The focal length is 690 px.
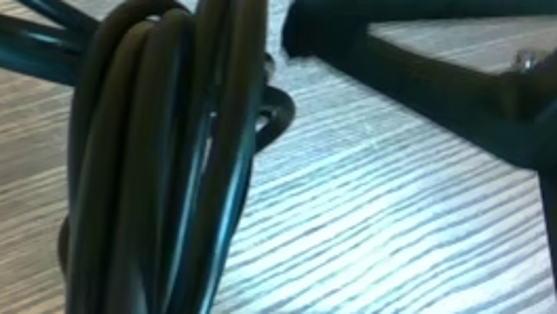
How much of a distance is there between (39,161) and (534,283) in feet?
1.042

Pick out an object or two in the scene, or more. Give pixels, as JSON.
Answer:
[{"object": "cables", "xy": [161, 211]}]

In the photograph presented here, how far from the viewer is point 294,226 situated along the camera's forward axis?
308 millimetres

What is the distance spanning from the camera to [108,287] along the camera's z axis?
0.219 ft

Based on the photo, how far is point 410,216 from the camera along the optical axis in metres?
0.356

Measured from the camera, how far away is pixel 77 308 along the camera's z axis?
67 millimetres

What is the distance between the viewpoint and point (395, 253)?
0.355 m

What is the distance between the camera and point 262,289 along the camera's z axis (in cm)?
30.4

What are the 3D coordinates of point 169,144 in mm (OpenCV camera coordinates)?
(-12, -1, 74)

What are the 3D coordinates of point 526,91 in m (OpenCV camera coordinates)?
(0.054, -0.015, 0.167)

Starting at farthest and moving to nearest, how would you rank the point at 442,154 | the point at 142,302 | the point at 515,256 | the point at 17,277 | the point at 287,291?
the point at 515,256 → the point at 442,154 → the point at 287,291 → the point at 17,277 → the point at 142,302

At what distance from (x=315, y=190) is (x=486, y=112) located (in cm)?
15.0

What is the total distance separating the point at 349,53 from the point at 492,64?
245mm

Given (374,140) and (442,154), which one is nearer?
(374,140)

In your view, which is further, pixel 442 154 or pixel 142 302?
pixel 442 154

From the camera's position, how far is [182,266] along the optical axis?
73 millimetres

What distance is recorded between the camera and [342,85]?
310 millimetres
